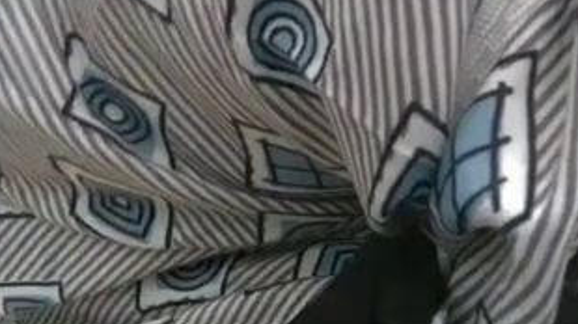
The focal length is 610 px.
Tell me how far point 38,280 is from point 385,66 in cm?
7.7

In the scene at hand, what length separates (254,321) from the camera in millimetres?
104

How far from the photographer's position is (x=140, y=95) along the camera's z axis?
10.4cm

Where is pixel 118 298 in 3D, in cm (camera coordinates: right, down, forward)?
(-2.9, 2.4, 11.7)

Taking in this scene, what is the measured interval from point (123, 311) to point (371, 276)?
0.060 meters

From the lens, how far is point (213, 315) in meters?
0.108

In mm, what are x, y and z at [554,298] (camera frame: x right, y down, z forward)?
(29, 15, 63)

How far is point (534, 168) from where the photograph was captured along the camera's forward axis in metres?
0.068

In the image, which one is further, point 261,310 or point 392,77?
point 261,310

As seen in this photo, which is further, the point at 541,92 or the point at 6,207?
the point at 6,207

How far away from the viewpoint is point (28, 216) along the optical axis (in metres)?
0.120

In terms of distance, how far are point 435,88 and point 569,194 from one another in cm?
2.3

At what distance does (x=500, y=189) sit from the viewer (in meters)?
0.068

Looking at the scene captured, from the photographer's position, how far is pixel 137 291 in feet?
0.383

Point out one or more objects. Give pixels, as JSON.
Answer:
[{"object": "rag", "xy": [454, 237]}]

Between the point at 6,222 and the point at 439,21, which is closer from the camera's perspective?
the point at 439,21

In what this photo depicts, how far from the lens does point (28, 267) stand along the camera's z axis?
0.396 feet

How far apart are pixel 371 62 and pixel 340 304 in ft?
0.108
